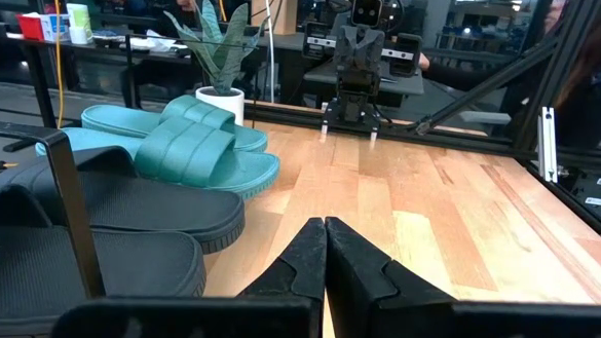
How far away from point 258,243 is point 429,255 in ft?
0.635

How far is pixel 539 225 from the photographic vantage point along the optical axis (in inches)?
18.18

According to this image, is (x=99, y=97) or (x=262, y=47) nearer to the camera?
(x=262, y=47)

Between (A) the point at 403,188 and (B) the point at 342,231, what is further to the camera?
(A) the point at 403,188

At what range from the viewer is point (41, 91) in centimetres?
270.1

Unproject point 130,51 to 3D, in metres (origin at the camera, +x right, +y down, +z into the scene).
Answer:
(-1.097, -0.756, 2.128)

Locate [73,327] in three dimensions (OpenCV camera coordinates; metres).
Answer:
(-0.025, 0.017, 0.035)

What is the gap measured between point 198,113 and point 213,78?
0.245 m

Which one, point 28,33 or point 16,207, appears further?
point 28,33

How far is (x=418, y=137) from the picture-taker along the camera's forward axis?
73.6 cm

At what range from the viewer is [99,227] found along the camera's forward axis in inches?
9.93

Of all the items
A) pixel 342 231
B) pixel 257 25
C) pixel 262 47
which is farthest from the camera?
pixel 257 25

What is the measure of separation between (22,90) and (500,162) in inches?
187.48

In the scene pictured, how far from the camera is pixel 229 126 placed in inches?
18.03

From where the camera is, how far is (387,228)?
16.48 inches

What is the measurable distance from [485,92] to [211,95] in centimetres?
54.8

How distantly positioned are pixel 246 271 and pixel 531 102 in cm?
66.6

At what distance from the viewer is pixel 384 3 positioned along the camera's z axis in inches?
20.95

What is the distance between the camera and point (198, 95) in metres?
0.656

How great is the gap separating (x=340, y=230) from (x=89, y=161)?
0.879 feet

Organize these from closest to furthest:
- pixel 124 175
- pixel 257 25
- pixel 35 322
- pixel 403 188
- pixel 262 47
pixel 35 322, pixel 124 175, pixel 403 188, pixel 262 47, pixel 257 25

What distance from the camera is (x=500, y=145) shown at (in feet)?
2.414

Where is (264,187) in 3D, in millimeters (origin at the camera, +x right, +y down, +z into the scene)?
(-39, 20, 359)
